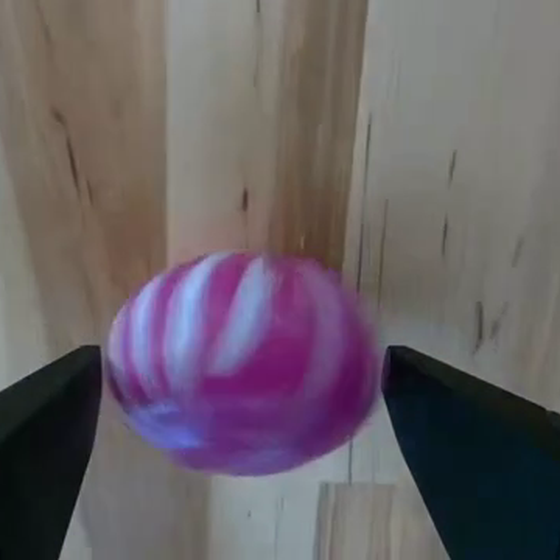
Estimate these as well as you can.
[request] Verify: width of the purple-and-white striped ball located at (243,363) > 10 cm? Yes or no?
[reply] No.
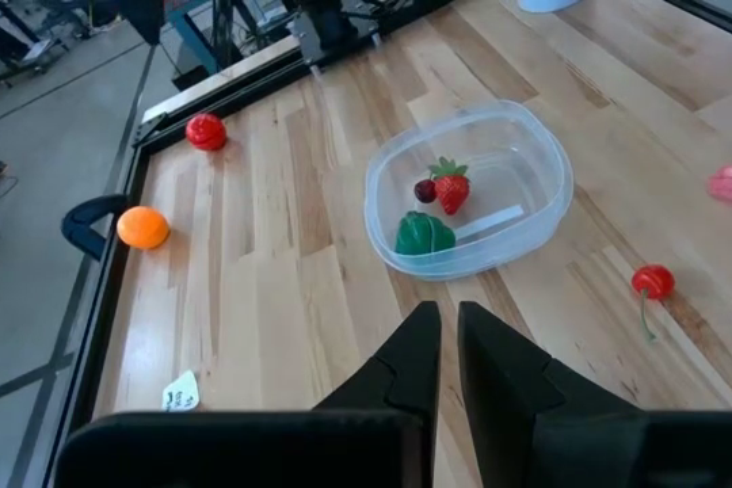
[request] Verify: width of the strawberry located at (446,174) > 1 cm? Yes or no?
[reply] Yes.
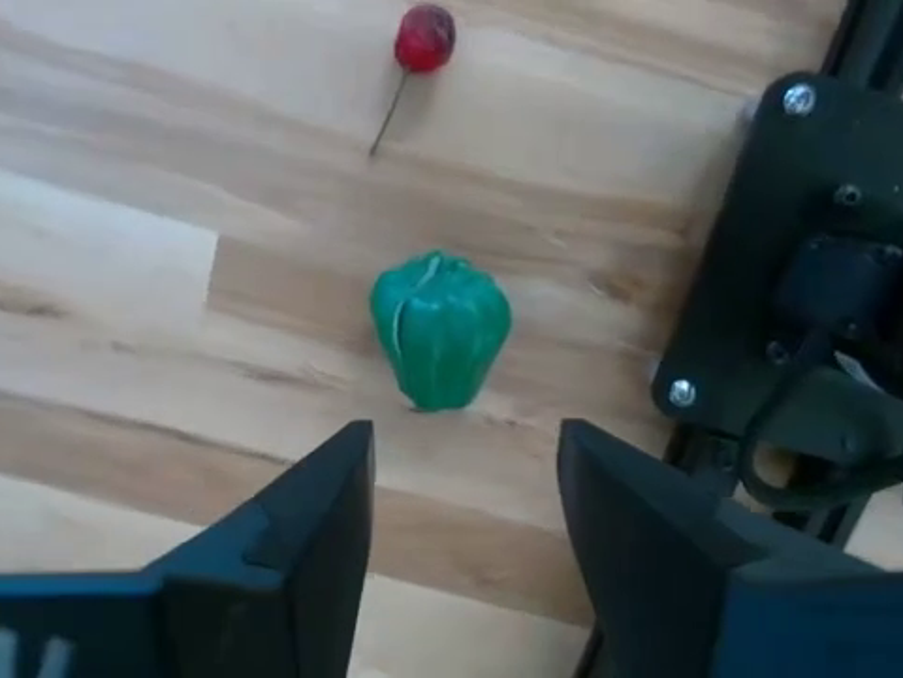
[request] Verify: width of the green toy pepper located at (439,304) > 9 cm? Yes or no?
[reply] No.
